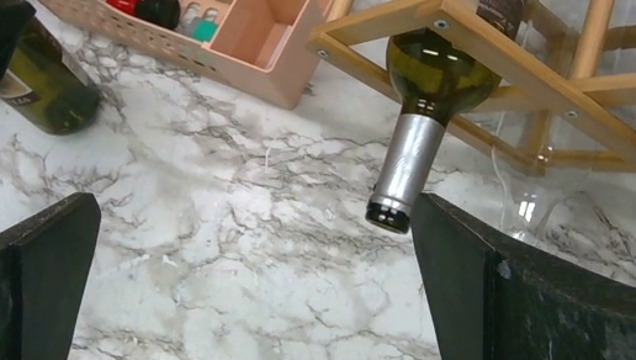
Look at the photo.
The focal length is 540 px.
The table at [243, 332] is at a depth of 47 centimeters.
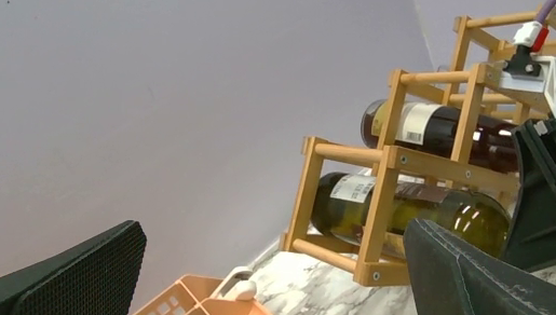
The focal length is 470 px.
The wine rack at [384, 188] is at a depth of 41 centimeters.
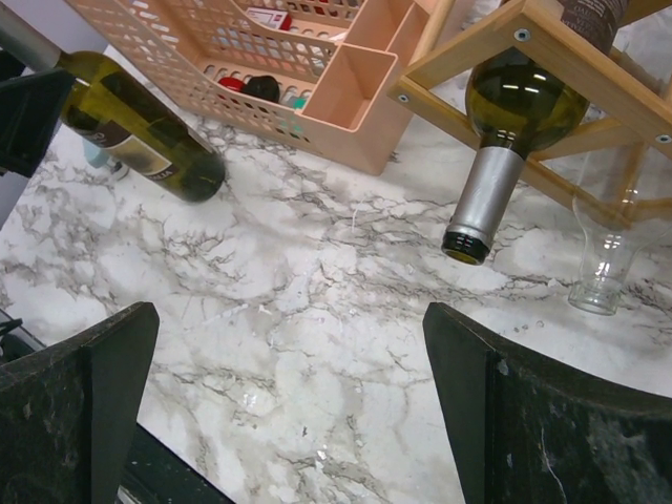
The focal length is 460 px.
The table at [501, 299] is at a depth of 41 centimeters.
